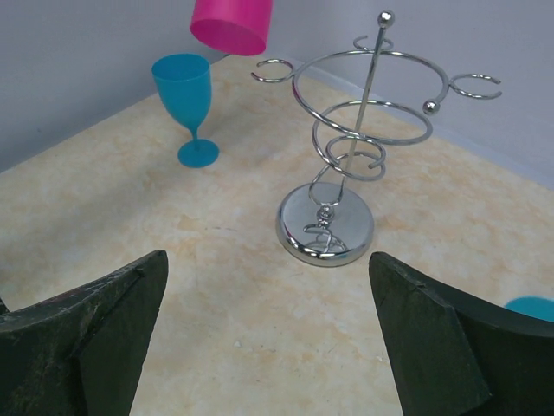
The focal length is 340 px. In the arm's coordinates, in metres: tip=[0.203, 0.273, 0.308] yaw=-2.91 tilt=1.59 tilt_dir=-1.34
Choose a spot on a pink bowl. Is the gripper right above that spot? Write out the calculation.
Pink bowl: at (229, 23)
Going straight down, the gripper lands at: (266, 404)
Offset right in the image ≈ -0.043 m
Offset up in the image ≈ 0.277 m
Image right, in the arm's axes = (cos(yaw), sin(yaw)) = (cos(-2.91), sin(-2.91)) = (-0.973, -0.230)
Image up, in the arm's axes = (-sin(yaw), cos(yaw)) = (0.230, -0.973)
Move = offset right · image right + offset up · image up = -0.043 · (-0.973, -0.230) + 0.277 · (0.230, -0.973) = (0.106, -0.260) m
New position = tip + move = (0.203, 0.273) + (0.106, -0.260) = (0.309, 0.013) m
Distance to move = √(0.106² + (-0.260)²) = 0.281 m
Lined up (within 0.02 m)? 0.281 ≥ 0.02, so no
